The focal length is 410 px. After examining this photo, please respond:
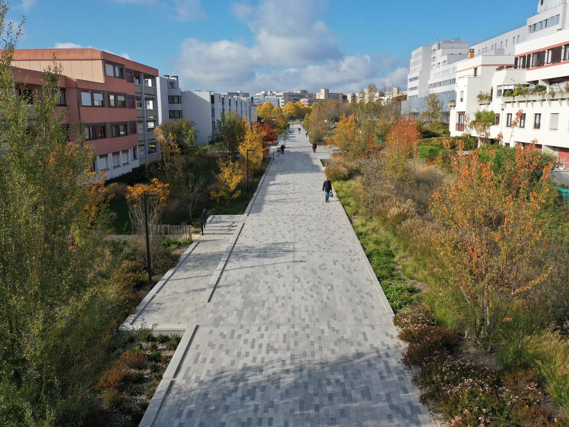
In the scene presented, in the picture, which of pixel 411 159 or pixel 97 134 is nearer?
pixel 97 134

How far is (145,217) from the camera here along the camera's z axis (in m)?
12.6

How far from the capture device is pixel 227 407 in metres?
6.65

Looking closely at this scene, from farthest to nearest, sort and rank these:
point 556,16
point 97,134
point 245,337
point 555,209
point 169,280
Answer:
point 556,16 > point 97,134 > point 555,209 > point 169,280 > point 245,337

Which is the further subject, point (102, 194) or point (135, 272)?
point (102, 194)

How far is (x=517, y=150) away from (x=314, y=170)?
92.0 ft

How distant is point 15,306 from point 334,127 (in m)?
67.6

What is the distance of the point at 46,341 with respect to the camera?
4926 mm

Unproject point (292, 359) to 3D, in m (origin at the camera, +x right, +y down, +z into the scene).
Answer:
(0.16, 2.83, 8.01)

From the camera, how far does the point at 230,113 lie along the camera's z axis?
41397 mm

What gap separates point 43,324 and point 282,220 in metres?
14.6

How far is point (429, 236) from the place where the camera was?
12957 mm

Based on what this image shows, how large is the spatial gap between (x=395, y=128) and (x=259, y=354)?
28.6 meters

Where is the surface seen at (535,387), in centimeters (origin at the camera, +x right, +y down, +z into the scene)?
(390, 270, 638)

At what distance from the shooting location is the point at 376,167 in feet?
65.5

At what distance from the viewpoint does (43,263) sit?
5.09 metres

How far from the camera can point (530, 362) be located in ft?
23.1

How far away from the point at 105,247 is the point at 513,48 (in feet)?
230

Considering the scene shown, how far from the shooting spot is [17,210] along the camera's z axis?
4839 millimetres

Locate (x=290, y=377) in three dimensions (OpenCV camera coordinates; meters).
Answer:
(0.10, 2.95, 7.42)

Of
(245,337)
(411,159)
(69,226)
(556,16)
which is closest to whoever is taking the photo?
(69,226)

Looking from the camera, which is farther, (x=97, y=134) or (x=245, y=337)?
(x=97, y=134)

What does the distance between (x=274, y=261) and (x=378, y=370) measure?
6.56 metres
